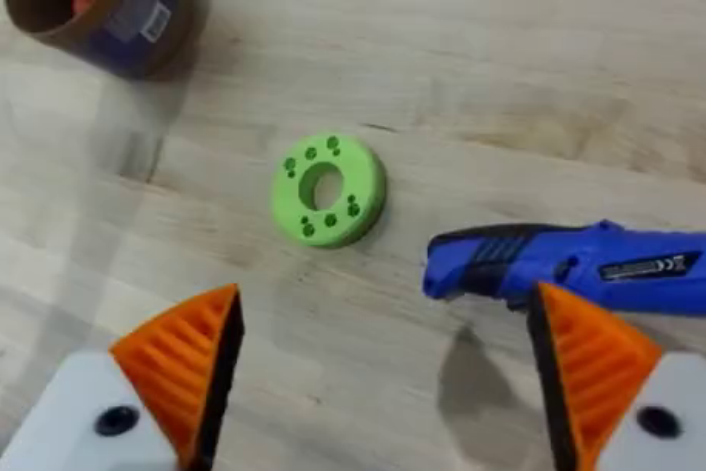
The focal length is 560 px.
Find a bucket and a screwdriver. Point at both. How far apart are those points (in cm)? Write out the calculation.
Bucket: pixel (125, 36), depth: about 47.8 cm
Screwdriver: pixel (662, 271), depth: about 30.7 cm
Offset across the image: about 41.8 cm
Depth offset = 47.8 - 30.7 = 17.1 cm
Total distance = sqrt(offset across the image^2 + depth offset^2) = sqrt(41.8^2 + 17.1^2) = 45.2 cm
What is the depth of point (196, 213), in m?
0.49
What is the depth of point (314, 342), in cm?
42.5
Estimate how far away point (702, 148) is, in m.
0.35
